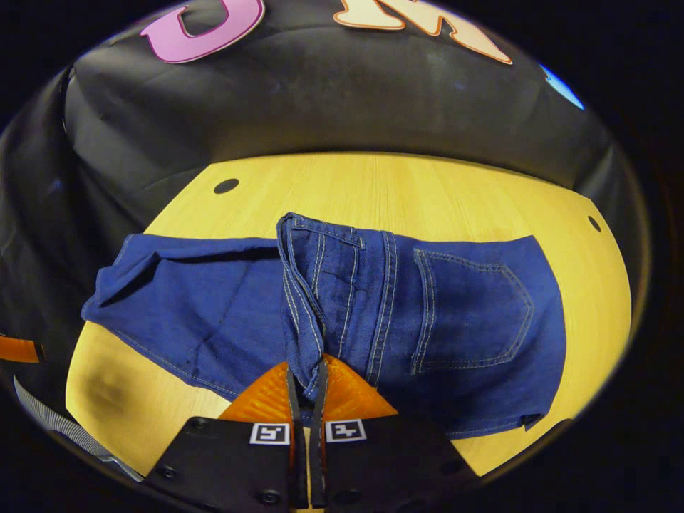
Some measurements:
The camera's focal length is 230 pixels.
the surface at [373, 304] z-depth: 0.169 metres
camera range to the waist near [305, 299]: 0.160 metres
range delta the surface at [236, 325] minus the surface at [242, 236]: -0.101 metres
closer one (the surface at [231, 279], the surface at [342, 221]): the surface at [231, 279]
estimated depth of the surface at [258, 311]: 0.201 metres
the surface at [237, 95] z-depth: 0.296 metres
